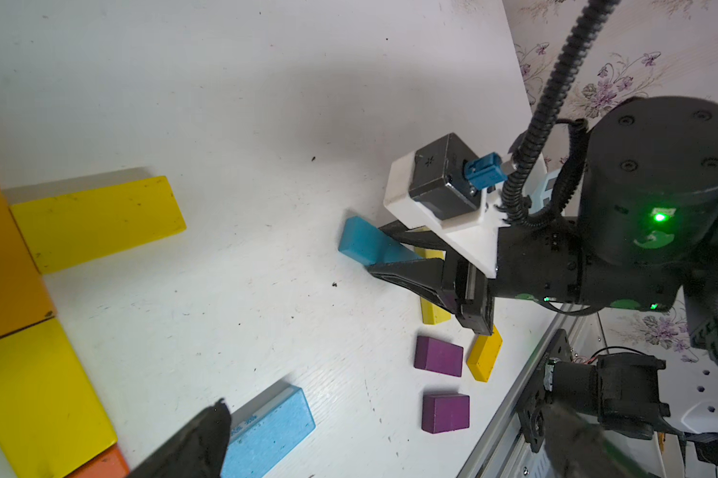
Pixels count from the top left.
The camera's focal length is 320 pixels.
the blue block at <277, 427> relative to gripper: left 6.7 centimetres, down 10.0 centimetres, forward 6.7 centimetres
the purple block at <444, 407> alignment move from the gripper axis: right 5.6 centimetres, down 18.7 centimetres
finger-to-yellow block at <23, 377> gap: 15.5 centimetres
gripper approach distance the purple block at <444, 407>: 14.6 centimetres
